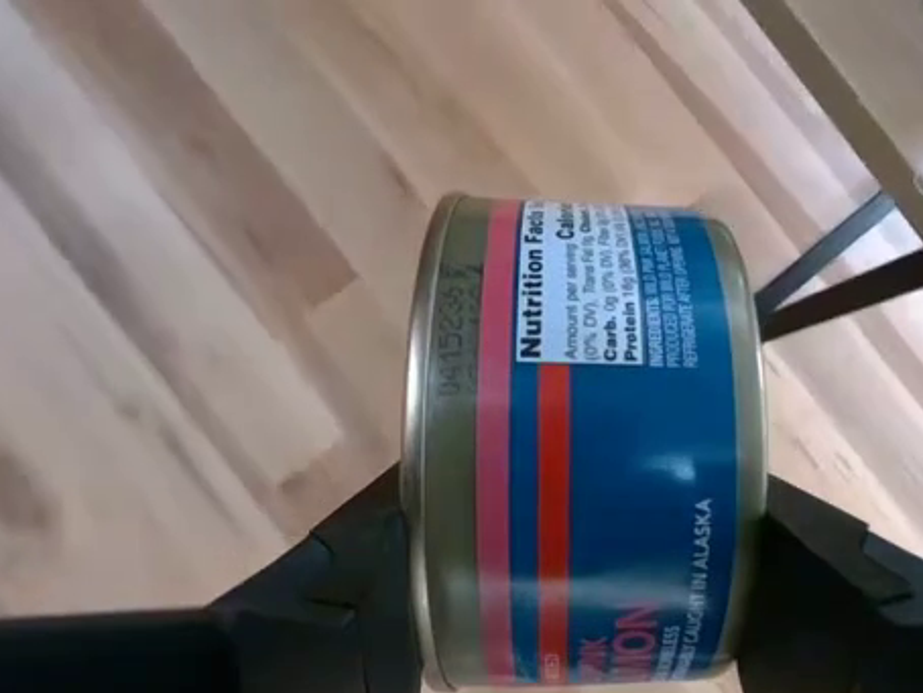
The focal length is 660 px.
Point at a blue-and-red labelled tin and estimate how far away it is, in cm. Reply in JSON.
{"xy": [578, 439], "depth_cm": 8.0}
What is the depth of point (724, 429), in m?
0.081
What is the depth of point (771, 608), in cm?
7.8
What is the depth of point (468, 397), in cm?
8.0
